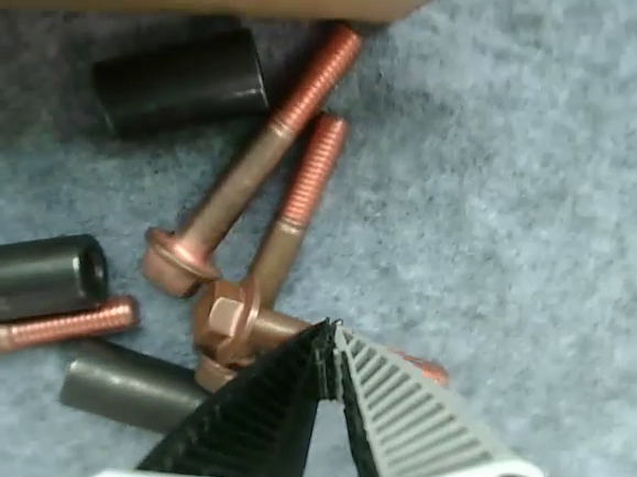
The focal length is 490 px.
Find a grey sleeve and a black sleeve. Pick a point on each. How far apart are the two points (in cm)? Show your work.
Grey sleeve: pixel (122, 385), depth: about 12.8 cm
Black sleeve: pixel (50, 276), depth: about 11.3 cm
Gap in the image plane: about 3.0 cm
Depth gap = 12.8 - 11.3 = 1.5 cm
Straight-line distance = sqrt(gap in the image plane^2 + depth gap^2) = sqrt(3.0^2 + 1.5^2) = 3.4 cm
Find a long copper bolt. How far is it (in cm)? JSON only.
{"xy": [248, 177], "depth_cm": 12.0}
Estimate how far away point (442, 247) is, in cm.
14.0
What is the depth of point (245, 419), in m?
0.095
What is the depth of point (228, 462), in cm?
8.4
